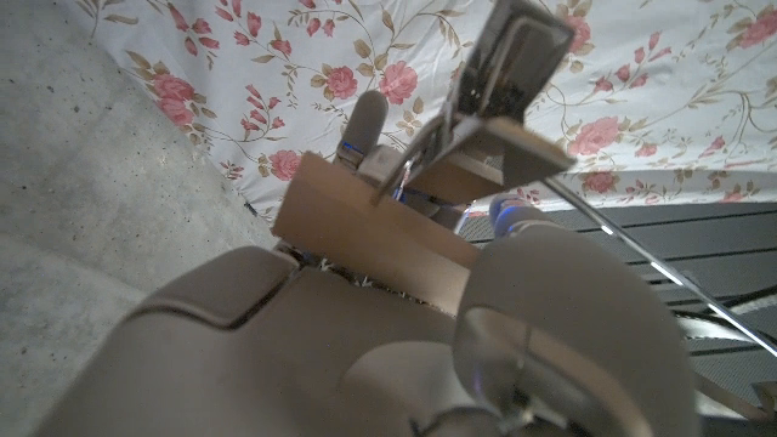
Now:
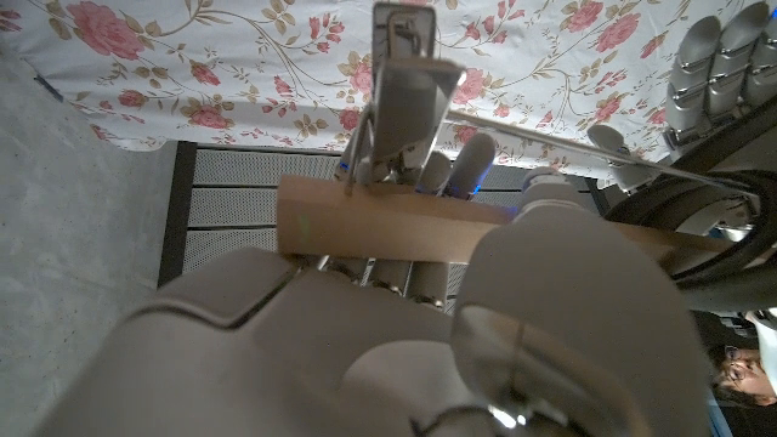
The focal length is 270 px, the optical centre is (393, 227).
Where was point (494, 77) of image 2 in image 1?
[633, 119]
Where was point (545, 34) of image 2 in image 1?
[704, 61]
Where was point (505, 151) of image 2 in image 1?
[654, 190]
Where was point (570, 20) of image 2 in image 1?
[741, 36]
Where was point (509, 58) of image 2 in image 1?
[653, 97]
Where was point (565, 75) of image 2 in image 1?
[740, 94]
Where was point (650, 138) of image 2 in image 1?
out of view
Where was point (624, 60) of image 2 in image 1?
out of view
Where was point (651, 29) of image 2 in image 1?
out of view
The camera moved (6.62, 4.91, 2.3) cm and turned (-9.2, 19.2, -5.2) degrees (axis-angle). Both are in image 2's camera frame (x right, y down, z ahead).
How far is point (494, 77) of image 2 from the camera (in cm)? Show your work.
In image 1: (633, 119)
Lens distortion: small, but non-square pixels can throw off triangulation
Depth ~ 54.3 cm
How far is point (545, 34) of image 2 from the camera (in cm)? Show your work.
In image 1: (704, 61)
Lens distortion: small, but non-square pixels can throw off triangulation
Depth ~ 48.1 cm
